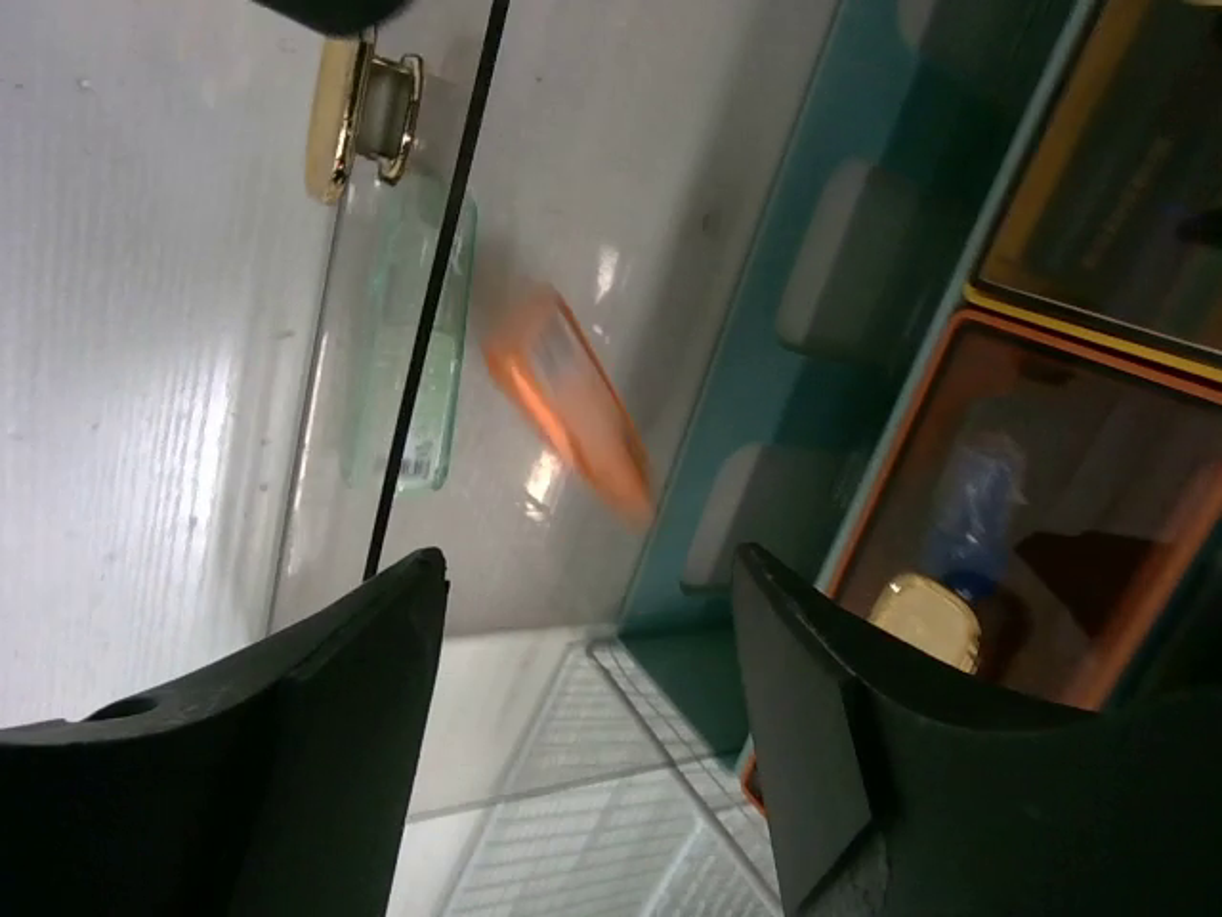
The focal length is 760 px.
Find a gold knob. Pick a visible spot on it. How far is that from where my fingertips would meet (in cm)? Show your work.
Where the fingertips would meet: at (588, 561), depth ≈ 14.9 cm
Gold knob: at (936, 612), depth ≈ 19.0 cm
Ahead = object depth − fingertip depth = 19.0 − 14.9 = 4.1 cm
Right of the fingertips ≈ 8.7 cm
Down from the fingertips ≈ 1.8 cm
Distance = √(ahead² + right² + down²) = √(4.1² + 8.7² + 1.8²) = 9.8 cm
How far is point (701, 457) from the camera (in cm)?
28.7
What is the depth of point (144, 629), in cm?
20.6
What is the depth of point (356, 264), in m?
0.19
